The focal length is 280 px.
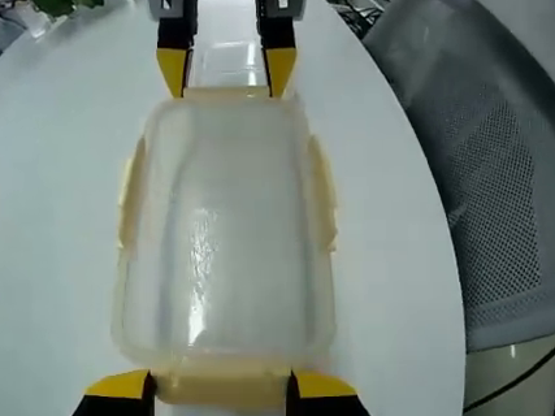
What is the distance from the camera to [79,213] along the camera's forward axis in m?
0.208

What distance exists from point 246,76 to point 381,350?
0.309 m

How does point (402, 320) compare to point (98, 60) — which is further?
point (98, 60)

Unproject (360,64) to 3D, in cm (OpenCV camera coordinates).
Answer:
(12.0, -19.9, 33.2)

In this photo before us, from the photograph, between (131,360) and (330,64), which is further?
(330,64)

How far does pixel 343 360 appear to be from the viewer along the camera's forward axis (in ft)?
0.532

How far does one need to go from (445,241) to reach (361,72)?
0.235m

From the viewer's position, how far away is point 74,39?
1.452ft

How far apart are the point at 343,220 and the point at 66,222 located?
248 millimetres

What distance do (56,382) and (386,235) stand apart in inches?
11.70

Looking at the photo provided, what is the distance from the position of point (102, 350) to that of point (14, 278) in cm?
13.6

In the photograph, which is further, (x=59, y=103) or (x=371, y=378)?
(x=59, y=103)

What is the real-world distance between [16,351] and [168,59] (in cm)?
28.3

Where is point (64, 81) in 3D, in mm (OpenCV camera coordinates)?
(-351, -240, 334)

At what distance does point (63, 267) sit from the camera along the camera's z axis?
183 mm

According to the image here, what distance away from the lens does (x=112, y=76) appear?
1.051 feet

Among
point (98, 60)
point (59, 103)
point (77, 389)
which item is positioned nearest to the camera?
point (77, 389)

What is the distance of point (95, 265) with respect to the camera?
0.185 m

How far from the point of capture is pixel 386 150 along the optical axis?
9.98 inches

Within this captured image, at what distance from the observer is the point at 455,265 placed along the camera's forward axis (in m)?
0.199

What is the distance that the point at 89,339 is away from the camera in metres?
0.156

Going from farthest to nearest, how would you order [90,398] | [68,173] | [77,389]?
1. [68,173]
2. [77,389]
3. [90,398]

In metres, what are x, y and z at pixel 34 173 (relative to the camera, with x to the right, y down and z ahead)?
(-0.286, -0.054, 0.234)
